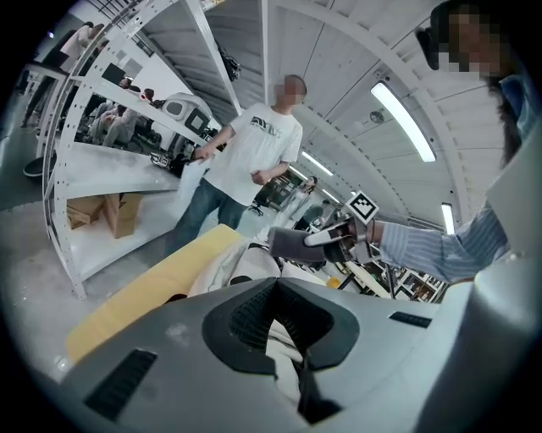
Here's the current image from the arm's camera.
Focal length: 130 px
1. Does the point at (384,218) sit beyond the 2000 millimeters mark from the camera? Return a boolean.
true
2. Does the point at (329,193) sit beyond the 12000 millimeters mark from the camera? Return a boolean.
false
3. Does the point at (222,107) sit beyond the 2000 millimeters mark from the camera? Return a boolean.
false
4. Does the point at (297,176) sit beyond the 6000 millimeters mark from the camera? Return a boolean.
false
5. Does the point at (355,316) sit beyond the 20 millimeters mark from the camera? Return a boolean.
true
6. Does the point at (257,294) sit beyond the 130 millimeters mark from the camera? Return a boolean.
false
